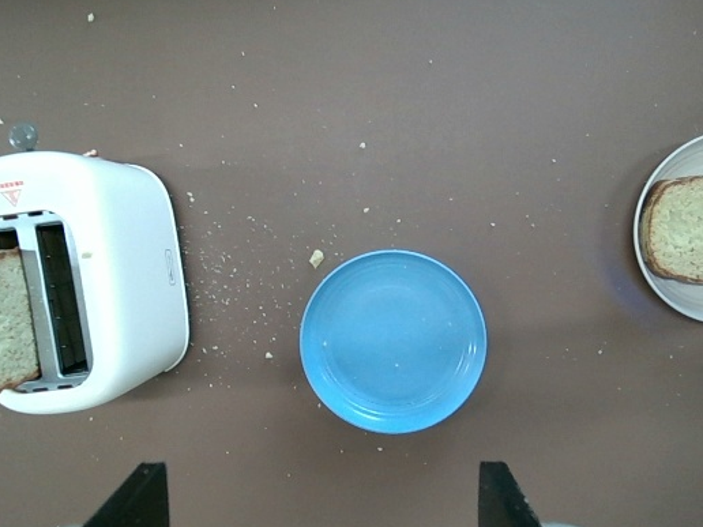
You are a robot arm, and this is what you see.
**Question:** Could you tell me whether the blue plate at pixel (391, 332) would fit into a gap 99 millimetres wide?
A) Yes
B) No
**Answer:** B)

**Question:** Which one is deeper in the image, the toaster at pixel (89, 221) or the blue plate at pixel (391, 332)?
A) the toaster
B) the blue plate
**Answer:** B)

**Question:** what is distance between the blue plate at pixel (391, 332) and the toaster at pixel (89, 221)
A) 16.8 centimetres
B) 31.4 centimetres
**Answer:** B)

